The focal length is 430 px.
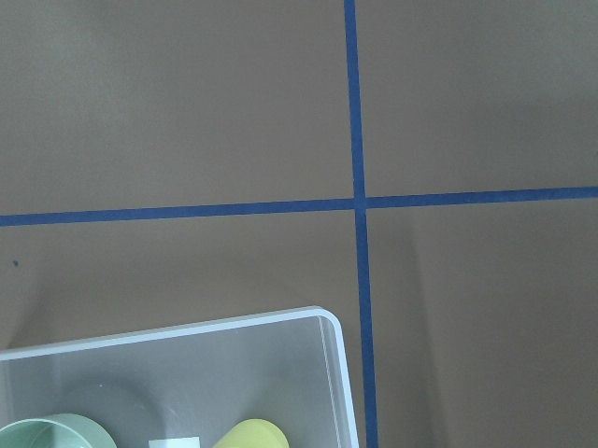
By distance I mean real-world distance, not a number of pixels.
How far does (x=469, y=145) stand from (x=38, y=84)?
39.8 cm

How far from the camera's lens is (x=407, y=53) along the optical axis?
38.5 centimetres

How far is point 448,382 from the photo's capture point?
1.201ft

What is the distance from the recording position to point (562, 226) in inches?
14.49

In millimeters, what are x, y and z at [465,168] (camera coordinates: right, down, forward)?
(144, -50, 376)

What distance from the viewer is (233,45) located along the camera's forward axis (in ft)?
1.30

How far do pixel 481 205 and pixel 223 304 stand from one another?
239 millimetres

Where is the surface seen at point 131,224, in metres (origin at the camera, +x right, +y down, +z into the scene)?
(-0.152, -0.002, 0.392)

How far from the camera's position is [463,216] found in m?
0.37

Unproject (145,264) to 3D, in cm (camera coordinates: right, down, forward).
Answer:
(-13.8, 3.4, 38.9)

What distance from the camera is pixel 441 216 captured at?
0.38 metres

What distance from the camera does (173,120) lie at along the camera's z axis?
0.40 m

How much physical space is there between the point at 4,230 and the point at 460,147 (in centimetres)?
41.9

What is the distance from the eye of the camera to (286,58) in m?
0.39

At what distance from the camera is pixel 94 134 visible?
399mm

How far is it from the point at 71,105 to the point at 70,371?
0.24 m

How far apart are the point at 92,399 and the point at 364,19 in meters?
0.42

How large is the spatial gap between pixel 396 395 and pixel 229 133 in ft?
0.89
